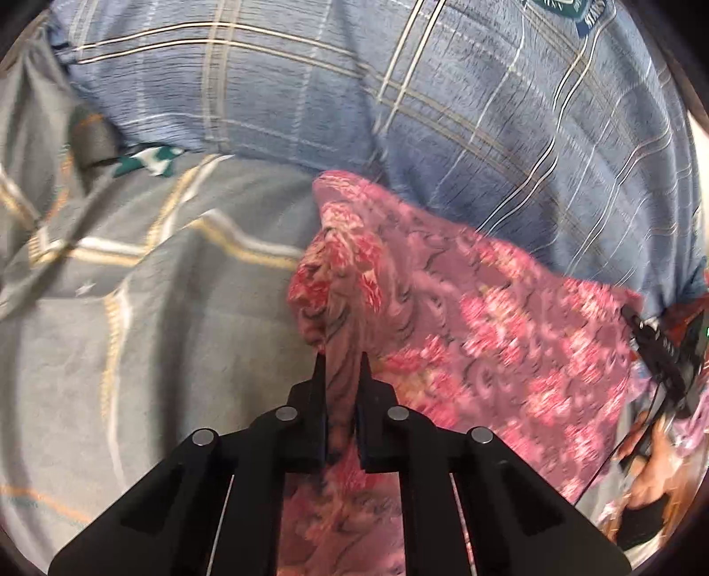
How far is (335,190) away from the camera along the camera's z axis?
18.0 cm

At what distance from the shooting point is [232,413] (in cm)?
11.1

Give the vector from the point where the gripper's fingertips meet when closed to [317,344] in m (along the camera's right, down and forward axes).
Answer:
(-0.015, -0.007, 0.008)

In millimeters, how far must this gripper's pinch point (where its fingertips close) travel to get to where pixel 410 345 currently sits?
44

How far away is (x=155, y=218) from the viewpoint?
0.494 ft

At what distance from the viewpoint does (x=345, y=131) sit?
0.188 meters

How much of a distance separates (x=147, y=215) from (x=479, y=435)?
221 mm

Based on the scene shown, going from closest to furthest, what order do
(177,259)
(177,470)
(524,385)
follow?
(177,470) → (177,259) → (524,385)

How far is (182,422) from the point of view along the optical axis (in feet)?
0.329

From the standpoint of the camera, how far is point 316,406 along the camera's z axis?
0.081m

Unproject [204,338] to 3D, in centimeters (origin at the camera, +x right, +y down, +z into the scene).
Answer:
(-7.1, 2.4, 12.2)

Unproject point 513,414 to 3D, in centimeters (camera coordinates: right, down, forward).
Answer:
(12.6, 9.4, 16.4)

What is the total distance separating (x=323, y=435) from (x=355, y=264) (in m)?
0.096

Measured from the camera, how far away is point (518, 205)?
9.17 inches

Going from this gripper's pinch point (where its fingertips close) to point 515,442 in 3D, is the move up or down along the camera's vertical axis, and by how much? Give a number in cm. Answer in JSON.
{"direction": "down", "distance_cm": 8.2}

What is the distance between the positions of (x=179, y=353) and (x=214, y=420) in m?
0.036

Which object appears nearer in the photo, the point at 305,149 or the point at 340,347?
the point at 340,347

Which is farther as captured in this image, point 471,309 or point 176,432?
point 471,309

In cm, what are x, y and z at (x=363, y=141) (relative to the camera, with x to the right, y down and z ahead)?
(1.2, -12.0, 19.5)

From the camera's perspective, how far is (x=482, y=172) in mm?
211

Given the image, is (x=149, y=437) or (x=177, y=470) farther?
(x=149, y=437)

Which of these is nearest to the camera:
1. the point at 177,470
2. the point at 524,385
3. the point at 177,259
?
the point at 177,470

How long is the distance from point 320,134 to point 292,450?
0.685 feet

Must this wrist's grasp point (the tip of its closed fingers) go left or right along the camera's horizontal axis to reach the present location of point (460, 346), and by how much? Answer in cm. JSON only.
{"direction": "right", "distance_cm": 7.4}

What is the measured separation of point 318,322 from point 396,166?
0.153 metres

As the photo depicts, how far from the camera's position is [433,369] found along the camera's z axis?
15.2 centimetres
